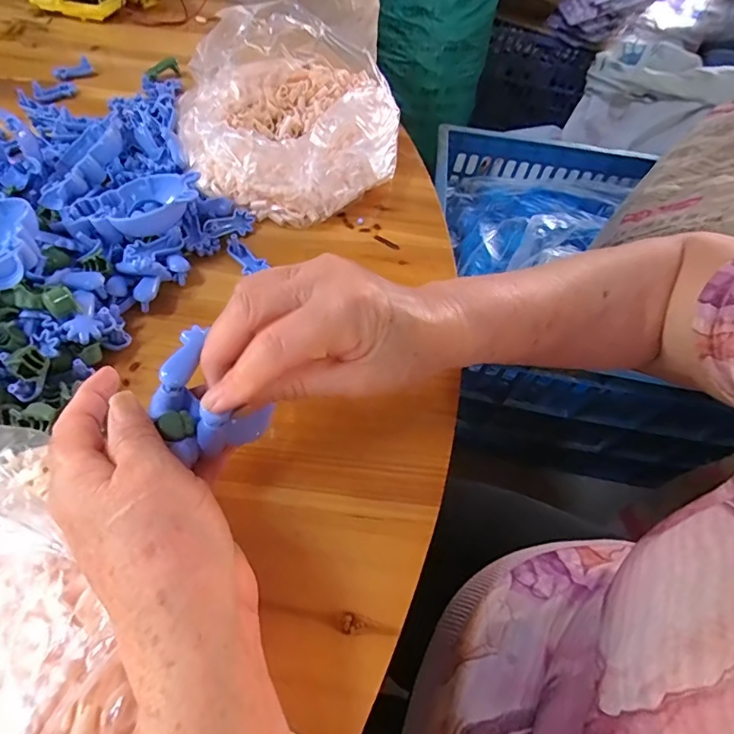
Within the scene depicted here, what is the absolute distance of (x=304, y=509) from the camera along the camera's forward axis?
0.258 meters

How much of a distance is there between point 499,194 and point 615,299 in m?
0.943

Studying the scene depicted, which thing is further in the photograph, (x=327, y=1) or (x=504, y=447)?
(x=504, y=447)

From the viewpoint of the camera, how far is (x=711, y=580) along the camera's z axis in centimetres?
23.7

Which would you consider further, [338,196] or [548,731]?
[338,196]

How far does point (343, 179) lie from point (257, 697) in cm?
33.2

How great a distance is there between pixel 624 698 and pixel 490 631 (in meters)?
0.110

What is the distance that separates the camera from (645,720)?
22.5 cm

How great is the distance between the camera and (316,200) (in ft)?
1.199

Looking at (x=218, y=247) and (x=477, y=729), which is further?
(x=218, y=247)

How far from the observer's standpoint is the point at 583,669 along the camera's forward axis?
284mm

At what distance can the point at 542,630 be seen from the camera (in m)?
0.320

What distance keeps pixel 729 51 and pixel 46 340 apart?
2073 millimetres

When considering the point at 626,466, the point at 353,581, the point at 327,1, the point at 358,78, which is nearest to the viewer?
the point at 353,581

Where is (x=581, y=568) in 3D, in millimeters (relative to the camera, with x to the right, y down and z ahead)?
(151, 143, 369)

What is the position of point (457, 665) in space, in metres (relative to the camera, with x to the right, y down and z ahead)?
(0.056, 0.191, 0.326)

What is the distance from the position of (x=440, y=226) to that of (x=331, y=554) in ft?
0.879

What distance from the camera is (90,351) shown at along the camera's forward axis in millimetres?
272

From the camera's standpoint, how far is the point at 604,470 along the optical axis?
112.0 centimetres

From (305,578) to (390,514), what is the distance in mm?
56

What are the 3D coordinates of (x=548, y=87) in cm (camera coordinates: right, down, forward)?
(60.5, -94.3, 161.5)

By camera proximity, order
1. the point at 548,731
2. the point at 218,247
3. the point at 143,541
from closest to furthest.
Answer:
1. the point at 143,541
2. the point at 548,731
3. the point at 218,247

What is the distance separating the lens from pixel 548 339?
0.287 metres
